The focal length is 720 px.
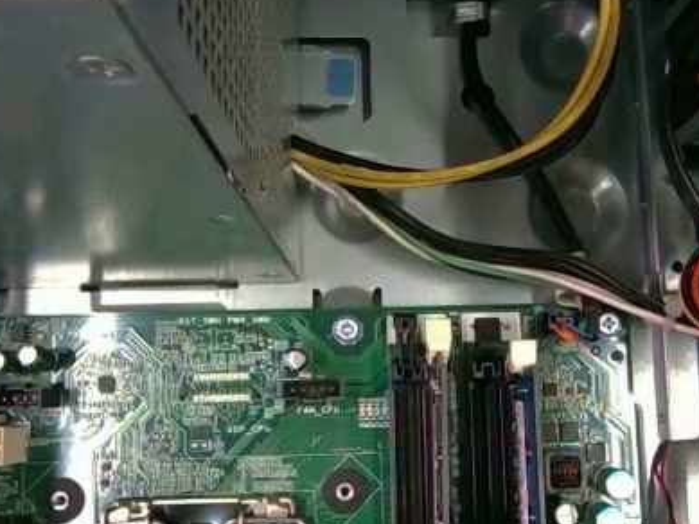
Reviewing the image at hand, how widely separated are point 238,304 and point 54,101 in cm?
12.5

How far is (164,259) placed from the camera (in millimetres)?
173

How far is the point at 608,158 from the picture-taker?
214 millimetres

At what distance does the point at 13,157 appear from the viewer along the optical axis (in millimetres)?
99

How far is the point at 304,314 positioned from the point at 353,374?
21 mm

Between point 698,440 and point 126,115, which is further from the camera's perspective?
point 698,440

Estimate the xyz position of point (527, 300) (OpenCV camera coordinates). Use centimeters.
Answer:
(5.1, 1.1, 20.0)

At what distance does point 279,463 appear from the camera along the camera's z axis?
0.190 metres

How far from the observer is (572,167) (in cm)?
21.4

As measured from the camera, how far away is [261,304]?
20.4 centimetres

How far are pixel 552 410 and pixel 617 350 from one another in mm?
25

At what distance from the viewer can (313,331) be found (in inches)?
7.73

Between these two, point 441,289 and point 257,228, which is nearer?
point 257,228

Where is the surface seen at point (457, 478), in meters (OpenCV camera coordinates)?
(0.028, 0.057, 0.182)

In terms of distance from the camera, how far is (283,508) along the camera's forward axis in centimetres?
18.7

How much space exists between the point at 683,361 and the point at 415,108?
0.109 metres

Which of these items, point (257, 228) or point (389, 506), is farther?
point (389, 506)

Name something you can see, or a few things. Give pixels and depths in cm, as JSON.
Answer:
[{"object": "green motherboard", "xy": [193, 393], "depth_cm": 19.4}]
